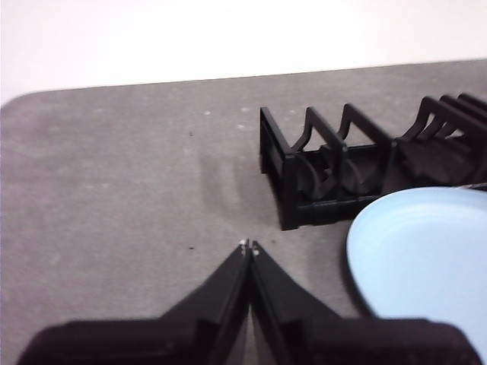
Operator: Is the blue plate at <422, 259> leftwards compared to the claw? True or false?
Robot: false
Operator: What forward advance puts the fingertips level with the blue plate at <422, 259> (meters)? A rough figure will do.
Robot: Close to 0.14 m.
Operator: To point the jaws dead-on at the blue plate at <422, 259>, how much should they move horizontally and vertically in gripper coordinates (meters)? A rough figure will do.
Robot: It's 0.14 m to the right and 0.09 m down.
